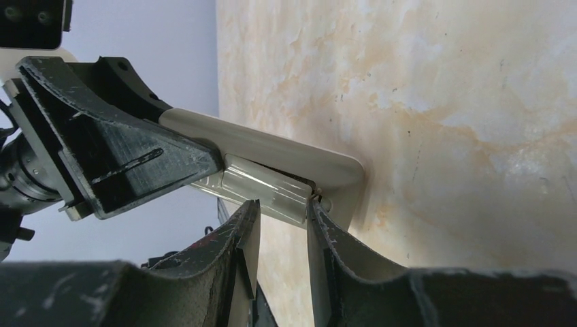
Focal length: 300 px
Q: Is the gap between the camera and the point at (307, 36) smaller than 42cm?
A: Yes.
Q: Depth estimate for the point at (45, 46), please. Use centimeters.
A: 19.5
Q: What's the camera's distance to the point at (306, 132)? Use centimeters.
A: 23.0
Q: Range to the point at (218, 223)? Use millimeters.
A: 807
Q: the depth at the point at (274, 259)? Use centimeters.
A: 33.8
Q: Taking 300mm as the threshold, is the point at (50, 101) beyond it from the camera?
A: No.
